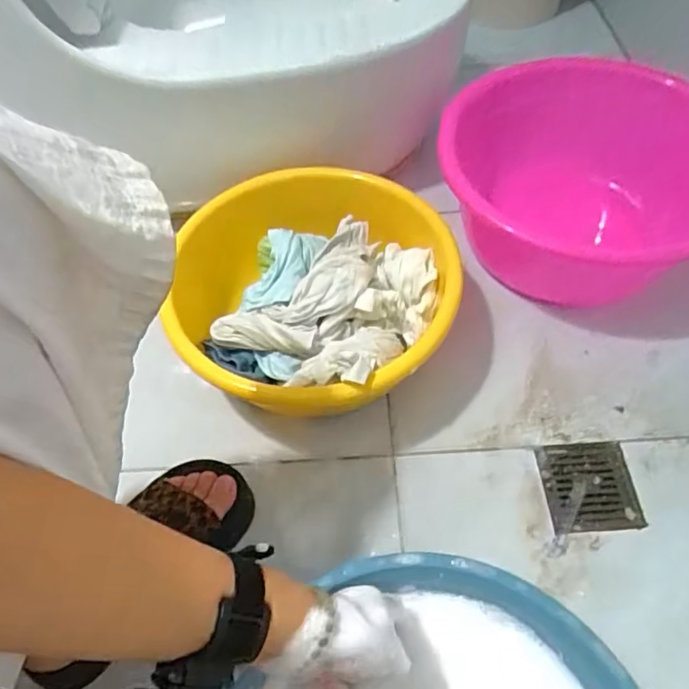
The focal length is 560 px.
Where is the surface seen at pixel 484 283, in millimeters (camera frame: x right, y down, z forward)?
(193, -85, 770)

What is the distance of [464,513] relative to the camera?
62.0 centimetres

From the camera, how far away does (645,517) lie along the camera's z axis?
599 millimetres

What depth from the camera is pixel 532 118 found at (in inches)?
28.83

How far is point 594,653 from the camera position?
1.431 ft

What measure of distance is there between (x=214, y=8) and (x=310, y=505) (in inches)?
29.36

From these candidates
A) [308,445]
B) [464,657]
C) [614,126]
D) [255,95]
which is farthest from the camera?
[614,126]

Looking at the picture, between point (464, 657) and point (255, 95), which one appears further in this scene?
point (255, 95)

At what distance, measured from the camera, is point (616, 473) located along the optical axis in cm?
63.3

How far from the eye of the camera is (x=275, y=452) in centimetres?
66.2

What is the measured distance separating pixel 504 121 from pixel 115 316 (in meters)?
0.585

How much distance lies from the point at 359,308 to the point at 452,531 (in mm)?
268

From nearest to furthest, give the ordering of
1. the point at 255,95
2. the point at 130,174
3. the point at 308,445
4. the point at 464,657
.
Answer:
the point at 130,174
the point at 464,657
the point at 255,95
the point at 308,445

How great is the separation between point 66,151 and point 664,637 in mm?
641

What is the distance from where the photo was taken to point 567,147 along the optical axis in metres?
0.762

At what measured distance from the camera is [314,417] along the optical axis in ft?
2.218

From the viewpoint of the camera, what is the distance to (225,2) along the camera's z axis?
2.771 ft

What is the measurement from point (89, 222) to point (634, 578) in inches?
23.15

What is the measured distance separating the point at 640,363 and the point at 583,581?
28.1 centimetres

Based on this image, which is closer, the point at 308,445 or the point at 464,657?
the point at 464,657

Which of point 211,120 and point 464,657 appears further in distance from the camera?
point 211,120

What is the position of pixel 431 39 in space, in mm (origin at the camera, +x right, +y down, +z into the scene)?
(103, -361, 662)

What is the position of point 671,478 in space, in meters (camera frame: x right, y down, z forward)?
(0.363, 0.149, 0.620)
